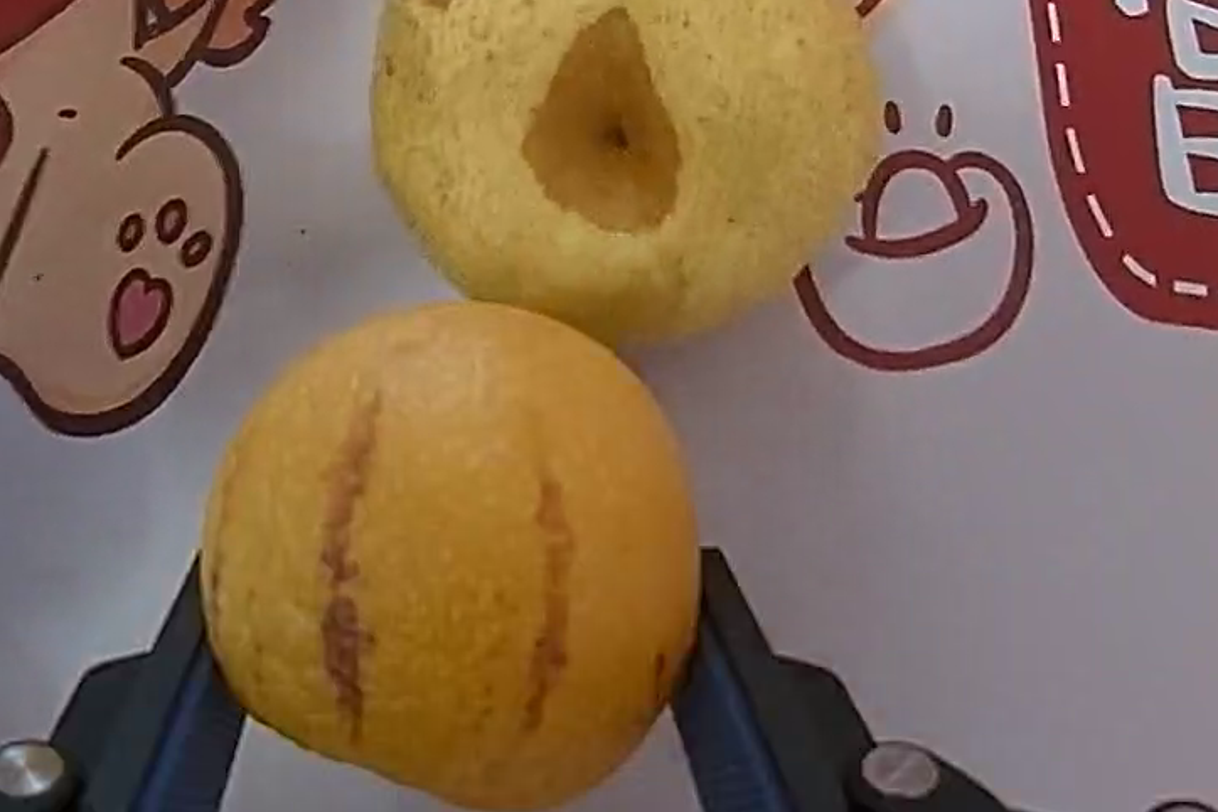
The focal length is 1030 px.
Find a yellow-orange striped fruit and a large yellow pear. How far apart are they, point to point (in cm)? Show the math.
Yellow-orange striped fruit: pixel (445, 543), depth ≈ 8.8 cm
Large yellow pear: pixel (624, 105), depth ≈ 12.7 cm
Gap across the image ≈ 5.1 cm
Depth gap = 12.7 - 8.8 = 3.9 cm
Straight-line distance = sqrt(gap across the image^2 + depth gap^2) = sqrt(5.1^2 + 3.9^2) = 6.4 cm
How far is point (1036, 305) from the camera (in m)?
0.156
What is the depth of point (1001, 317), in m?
0.157
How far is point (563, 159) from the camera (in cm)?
12.9
